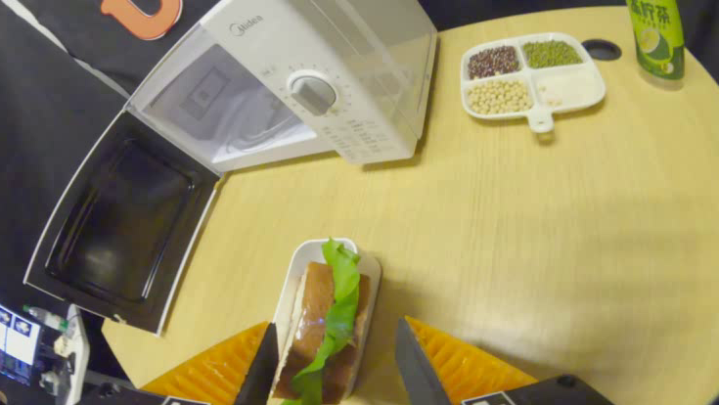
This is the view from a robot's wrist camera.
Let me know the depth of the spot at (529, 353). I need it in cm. About 16.5 centimetres.
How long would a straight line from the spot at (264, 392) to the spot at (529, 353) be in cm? About 16.9 centimetres.
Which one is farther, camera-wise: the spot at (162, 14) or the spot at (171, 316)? The spot at (162, 14).
